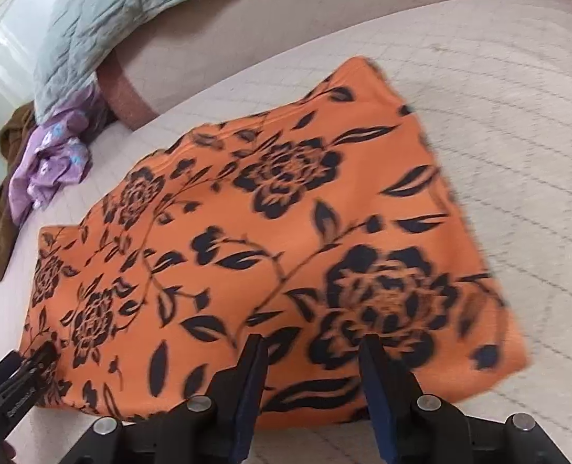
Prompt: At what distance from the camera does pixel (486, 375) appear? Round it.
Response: Roughly 10 centimetres.

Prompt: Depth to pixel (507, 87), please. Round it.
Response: That's 21 centimetres.

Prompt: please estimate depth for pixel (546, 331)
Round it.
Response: Roughly 12 centimetres from the viewpoint.

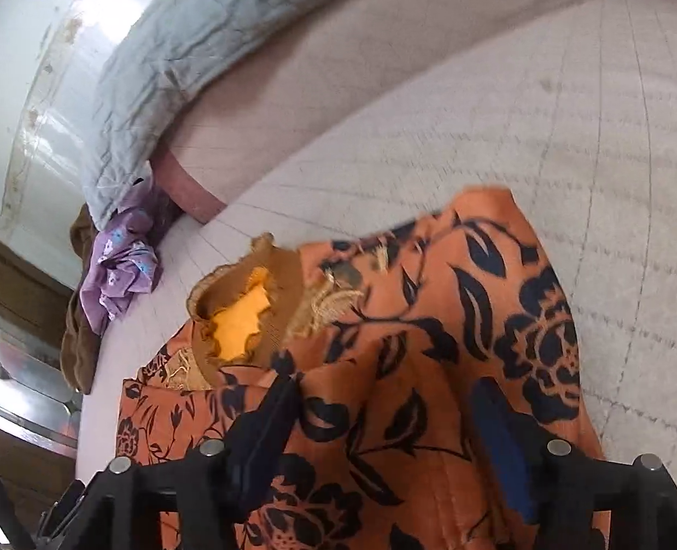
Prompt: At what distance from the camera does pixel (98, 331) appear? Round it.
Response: Roughly 60 centimetres.

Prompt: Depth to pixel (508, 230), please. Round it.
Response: That's 14 centimetres.

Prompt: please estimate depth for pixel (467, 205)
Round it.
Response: Roughly 15 centimetres from the viewpoint.

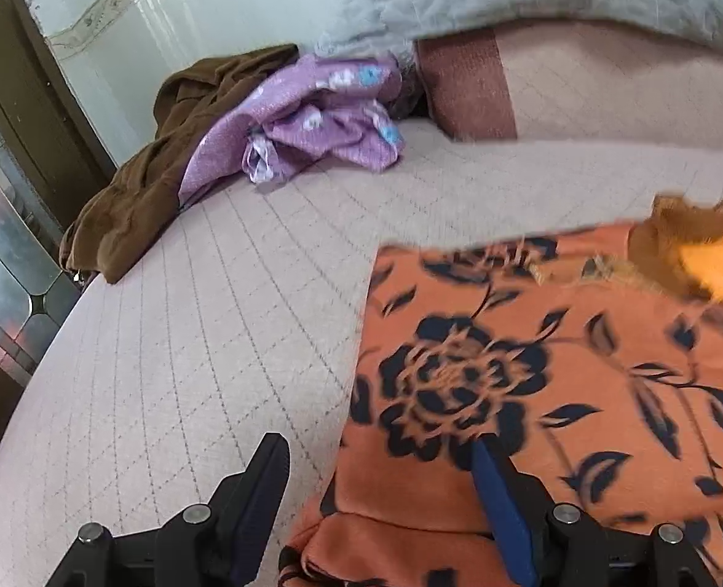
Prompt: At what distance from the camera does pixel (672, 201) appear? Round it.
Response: Roughly 18 centimetres.

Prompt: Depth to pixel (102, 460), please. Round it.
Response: That's 22 centimetres.

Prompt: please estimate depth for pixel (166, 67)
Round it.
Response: Roughly 72 centimetres from the viewpoint.

